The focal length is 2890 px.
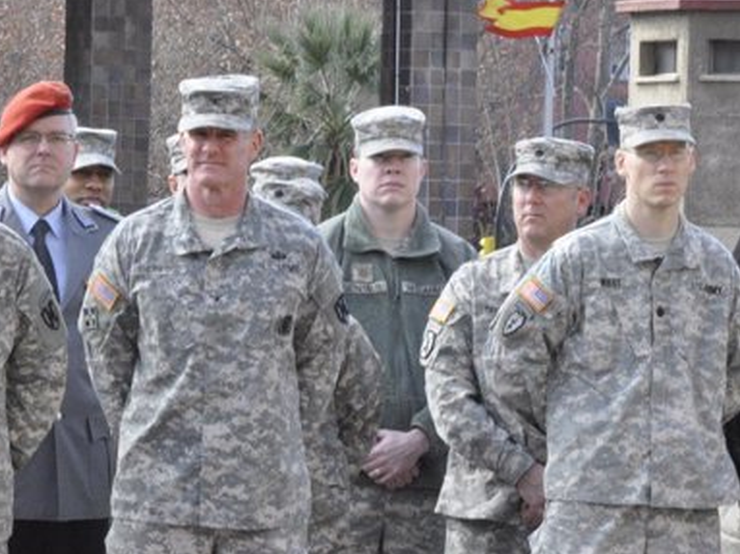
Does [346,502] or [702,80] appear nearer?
[346,502]

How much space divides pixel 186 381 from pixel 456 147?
32.1 ft

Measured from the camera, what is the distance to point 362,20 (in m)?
31.6

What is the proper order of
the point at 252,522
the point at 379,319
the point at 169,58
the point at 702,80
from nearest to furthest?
the point at 252,522
the point at 379,319
the point at 702,80
the point at 169,58

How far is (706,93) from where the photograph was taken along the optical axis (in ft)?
84.4

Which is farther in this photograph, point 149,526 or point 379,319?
point 379,319

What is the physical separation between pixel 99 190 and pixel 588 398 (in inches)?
117

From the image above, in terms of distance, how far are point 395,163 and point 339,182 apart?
18367mm

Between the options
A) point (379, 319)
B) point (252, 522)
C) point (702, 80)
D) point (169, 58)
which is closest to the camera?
point (252, 522)

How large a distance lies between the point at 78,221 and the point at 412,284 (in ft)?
3.78

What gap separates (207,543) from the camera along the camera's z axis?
8.29 metres

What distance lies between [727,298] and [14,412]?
7.02ft

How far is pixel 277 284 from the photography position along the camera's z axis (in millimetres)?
8402

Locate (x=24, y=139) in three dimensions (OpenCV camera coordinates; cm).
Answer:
(-113, -45, 947)

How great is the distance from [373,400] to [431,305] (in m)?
0.73

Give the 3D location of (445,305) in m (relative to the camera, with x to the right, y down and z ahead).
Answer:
(0.24, 0.09, 9.36)

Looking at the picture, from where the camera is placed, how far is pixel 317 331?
28.1 ft

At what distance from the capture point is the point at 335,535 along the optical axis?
9320 millimetres

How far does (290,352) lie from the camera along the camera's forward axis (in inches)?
333

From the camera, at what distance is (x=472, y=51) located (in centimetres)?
1781

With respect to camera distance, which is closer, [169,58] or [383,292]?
[383,292]

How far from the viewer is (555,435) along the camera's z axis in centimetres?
855

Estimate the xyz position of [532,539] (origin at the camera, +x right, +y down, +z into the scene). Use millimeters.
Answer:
(487, 789, 8659)
